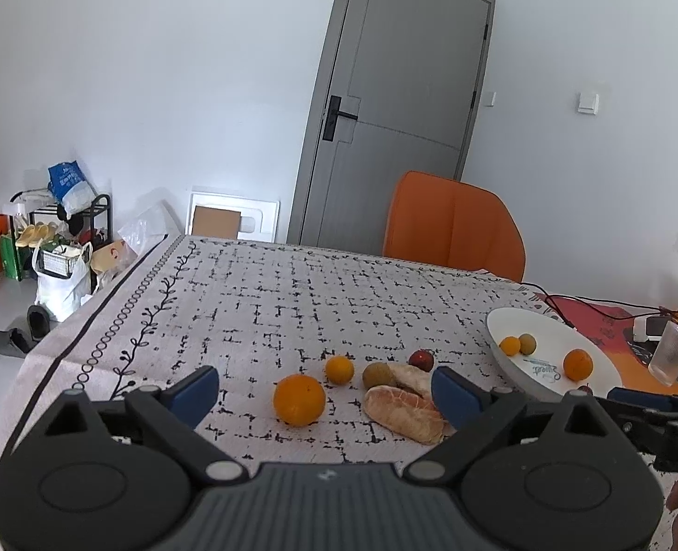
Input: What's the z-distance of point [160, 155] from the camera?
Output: That's 153.1cm.
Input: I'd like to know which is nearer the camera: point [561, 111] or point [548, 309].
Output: Closer: point [548, 309]
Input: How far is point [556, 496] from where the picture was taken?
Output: It's about 4.4cm away.
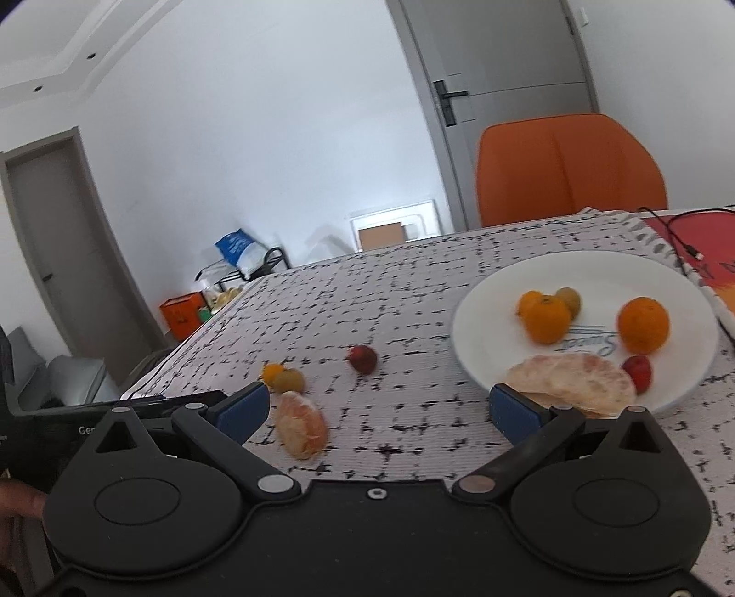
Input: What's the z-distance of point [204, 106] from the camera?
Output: That's 163.3cm.
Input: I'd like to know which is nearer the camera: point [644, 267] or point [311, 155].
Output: Closer: point [644, 267]
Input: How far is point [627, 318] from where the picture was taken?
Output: It's about 19.1cm away.
